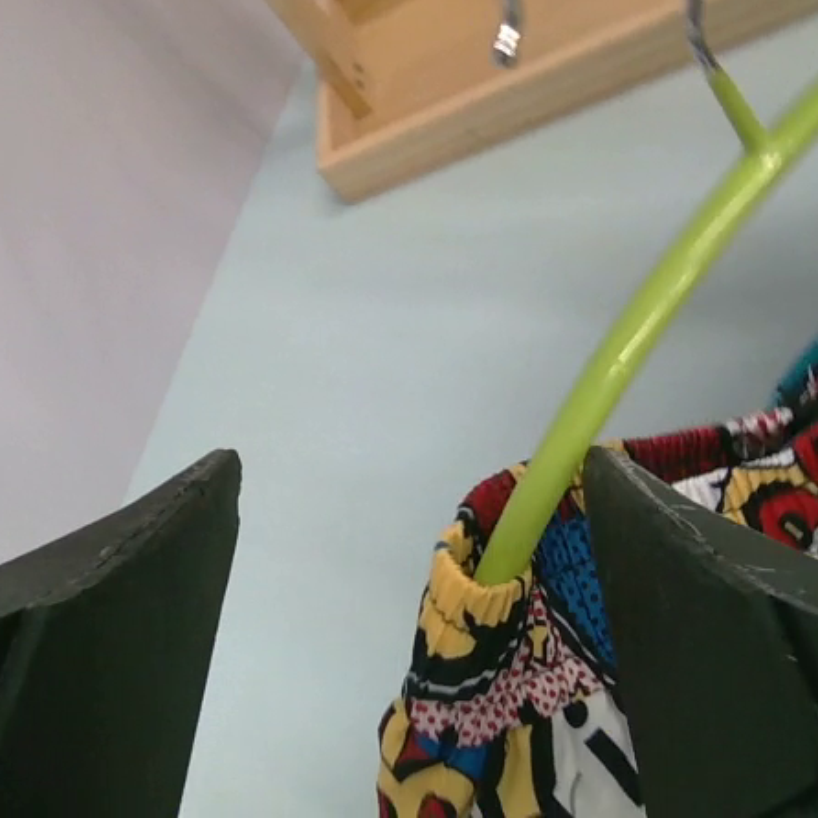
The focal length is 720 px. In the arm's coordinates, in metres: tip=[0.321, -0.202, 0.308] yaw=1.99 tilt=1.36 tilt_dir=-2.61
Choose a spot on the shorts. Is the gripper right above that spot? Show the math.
Shorts: at (543, 690)
Spot straight below the gripper: (470, 502)
Gap right in the image ≈ 0.005 m
Gap up in the image ≈ -0.041 m
Image right, in the arm's axes = (cos(yaw), sin(yaw)) = (cos(1.99), sin(1.99)) = (-0.407, 0.913)
Image up, in the arm's axes = (-sin(yaw), cos(yaw)) = (-0.913, -0.407)
Move = gap right × image right + gap up × image up = 0.005 × (-0.407, 0.913) + (-0.041) × (-0.913, -0.407) = (0.035, 0.021) m
Target = tip + move = (0.321, -0.202) + (0.035, 0.021) = (0.356, -0.181) m
Length of the move = √(0.035² + 0.021²) = 0.041 m
Lined up (within 0.02 m)? 0.041 ≥ 0.02, so no
